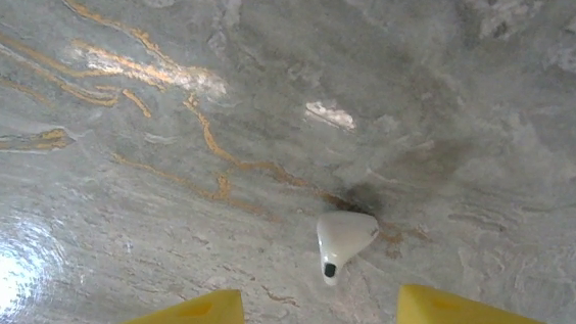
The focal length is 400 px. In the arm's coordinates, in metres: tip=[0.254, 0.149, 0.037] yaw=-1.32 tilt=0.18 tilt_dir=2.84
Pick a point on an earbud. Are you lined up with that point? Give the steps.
Earbud: at (345, 233)
Where the gripper would land: (325, 247)
Offset right in the image ≈ 0.006 m
Offset up in the image ≈ 0.004 m
Image right, in the arm's axes = (cos(yaw), sin(yaw)) = (cos(-1.32), sin(-1.32)) = (0.248, -0.969)
Image up, in the arm's axes = (-sin(yaw), cos(yaw)) = (0.969, 0.248)
Move = offset right × image right + offset up × image up = 0.006 × (0.248, -0.969) + 0.004 × (0.969, 0.248) = (0.005, -0.005) m
New position = tip + move = (0.254, 0.149) + (0.005, -0.005) = (0.259, 0.144) m
Length of the move = √(0.005² + (-0.005)²) = 0.007 m
Lined up (within 0.02 m)? 0.007 < 0.02, so yes
